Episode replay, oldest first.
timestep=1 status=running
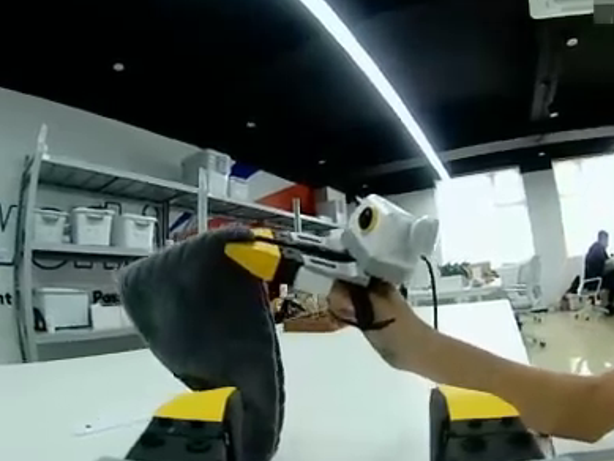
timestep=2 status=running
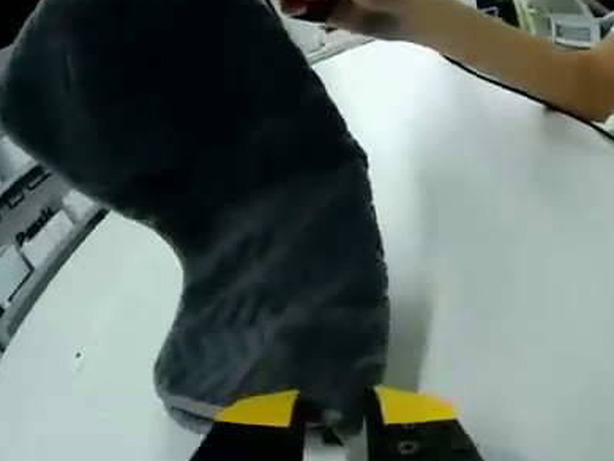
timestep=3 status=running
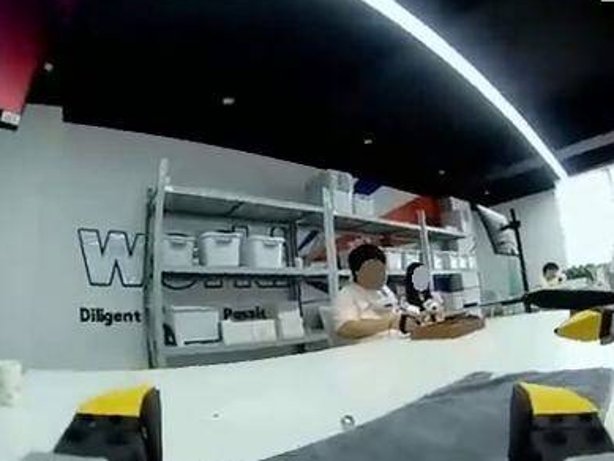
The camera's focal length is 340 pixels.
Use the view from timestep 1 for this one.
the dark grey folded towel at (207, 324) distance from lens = 0.29 metres
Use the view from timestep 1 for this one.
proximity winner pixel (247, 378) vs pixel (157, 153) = Pixel (247, 378)
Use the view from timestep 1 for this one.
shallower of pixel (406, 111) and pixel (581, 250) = Pixel (406, 111)
